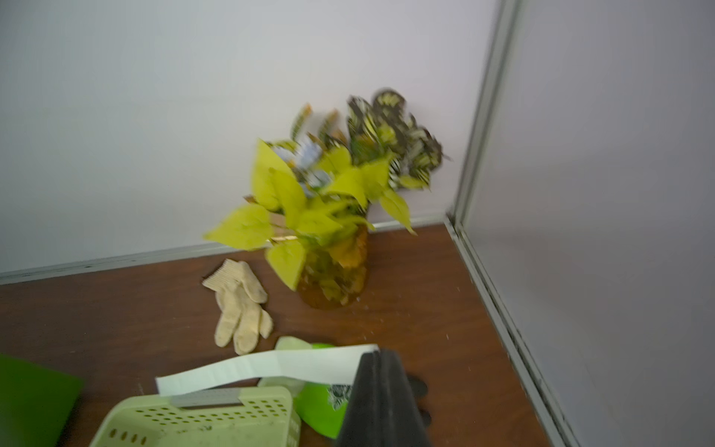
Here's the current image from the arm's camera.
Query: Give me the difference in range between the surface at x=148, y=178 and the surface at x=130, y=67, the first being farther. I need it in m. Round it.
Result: 0.10 metres.
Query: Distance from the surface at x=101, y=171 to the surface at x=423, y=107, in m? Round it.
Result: 0.59 metres.
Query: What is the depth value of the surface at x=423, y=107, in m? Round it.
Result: 0.45 metres.
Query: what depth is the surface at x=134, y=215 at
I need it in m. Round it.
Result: 0.51 metres.
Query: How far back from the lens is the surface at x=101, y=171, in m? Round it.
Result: 0.45 metres.
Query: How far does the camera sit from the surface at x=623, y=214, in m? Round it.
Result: 0.26 metres.
